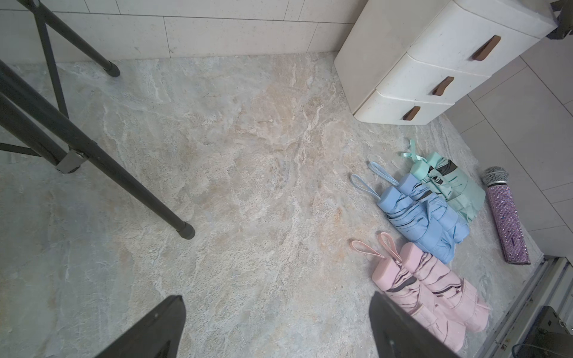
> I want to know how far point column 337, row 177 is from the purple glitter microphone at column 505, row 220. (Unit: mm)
~460 millimeters
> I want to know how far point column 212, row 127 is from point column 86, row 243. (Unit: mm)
~234 millimeters
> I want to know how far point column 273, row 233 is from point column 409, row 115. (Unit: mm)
~441 millimeters
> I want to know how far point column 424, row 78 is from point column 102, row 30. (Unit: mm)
~570 millimeters
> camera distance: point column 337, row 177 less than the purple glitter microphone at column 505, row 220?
Yes
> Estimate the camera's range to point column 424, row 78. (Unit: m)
0.399 meters from the camera.
